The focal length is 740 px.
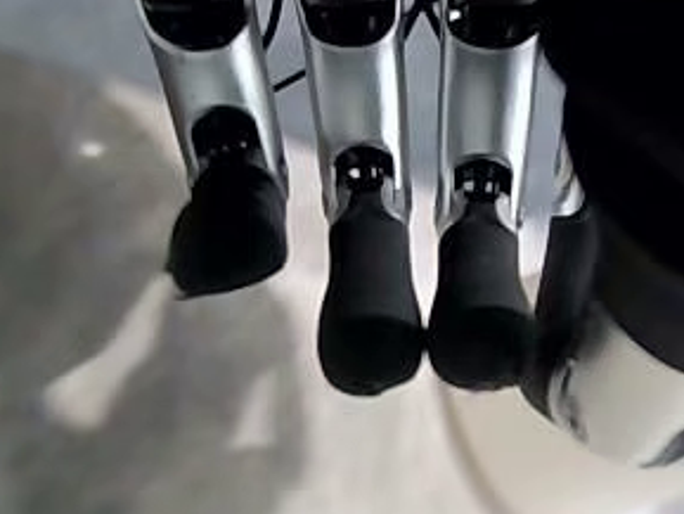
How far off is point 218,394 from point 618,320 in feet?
0.382

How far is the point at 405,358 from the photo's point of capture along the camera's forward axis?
12.7 cm

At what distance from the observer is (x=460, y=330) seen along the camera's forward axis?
5.02 inches

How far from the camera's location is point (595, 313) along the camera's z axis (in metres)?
0.110

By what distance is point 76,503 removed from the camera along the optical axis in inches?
6.46

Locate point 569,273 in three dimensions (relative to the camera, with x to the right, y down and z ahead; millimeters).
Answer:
(38, 3, 121)

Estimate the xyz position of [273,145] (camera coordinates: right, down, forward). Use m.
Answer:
(-0.012, -0.021, 0.144)

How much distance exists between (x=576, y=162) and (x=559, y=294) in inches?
1.99

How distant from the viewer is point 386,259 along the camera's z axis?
13.8 cm

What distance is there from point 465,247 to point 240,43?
0.054 metres

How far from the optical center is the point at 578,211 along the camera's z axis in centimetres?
11.2

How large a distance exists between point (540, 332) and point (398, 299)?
0.027m

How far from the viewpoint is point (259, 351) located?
0.669 feet

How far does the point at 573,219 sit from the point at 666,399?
0.032 metres

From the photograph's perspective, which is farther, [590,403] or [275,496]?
[275,496]

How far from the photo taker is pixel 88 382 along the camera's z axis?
0.574ft

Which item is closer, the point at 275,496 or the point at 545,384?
the point at 545,384

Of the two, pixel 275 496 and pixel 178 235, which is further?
pixel 275 496

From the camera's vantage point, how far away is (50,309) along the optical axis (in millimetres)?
176

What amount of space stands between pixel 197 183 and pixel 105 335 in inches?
2.40

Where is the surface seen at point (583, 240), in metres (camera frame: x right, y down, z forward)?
(0.039, -0.003, 0.115)
